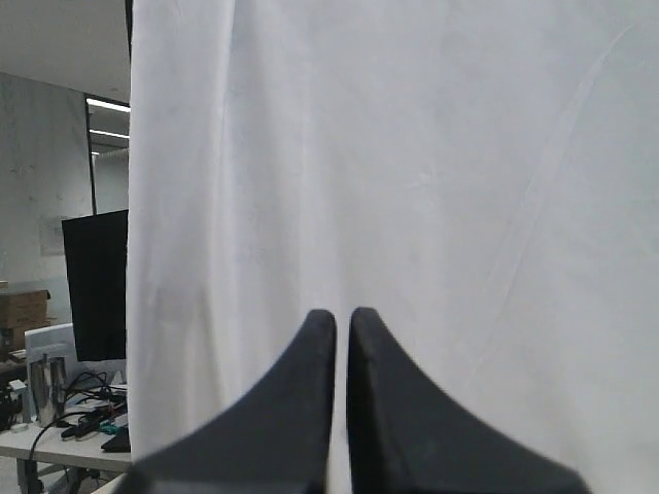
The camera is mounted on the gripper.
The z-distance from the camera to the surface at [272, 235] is 82.2 cm.
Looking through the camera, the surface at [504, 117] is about 70.3 cm away.
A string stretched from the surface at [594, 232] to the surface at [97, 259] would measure 105.5 cm.
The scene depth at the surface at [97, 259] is 121.8 cm.
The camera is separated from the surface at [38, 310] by 399.2 cm.
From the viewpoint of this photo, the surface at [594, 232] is 67.6 cm away.
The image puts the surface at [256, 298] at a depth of 84.7 cm.
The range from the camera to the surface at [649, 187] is 65.0 cm.
